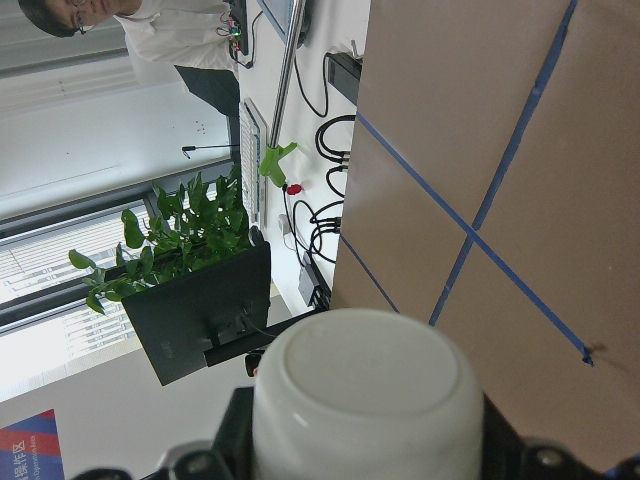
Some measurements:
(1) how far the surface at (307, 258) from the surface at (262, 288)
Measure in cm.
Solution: 16.4 cm.
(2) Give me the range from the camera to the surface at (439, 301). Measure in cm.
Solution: 59.3 cm.
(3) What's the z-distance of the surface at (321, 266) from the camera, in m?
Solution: 1.152 m.
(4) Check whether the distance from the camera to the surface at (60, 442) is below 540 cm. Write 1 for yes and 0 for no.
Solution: 1
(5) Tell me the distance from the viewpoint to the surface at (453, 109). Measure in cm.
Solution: 45.6 cm.
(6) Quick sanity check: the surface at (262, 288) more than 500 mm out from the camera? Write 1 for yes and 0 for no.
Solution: 1
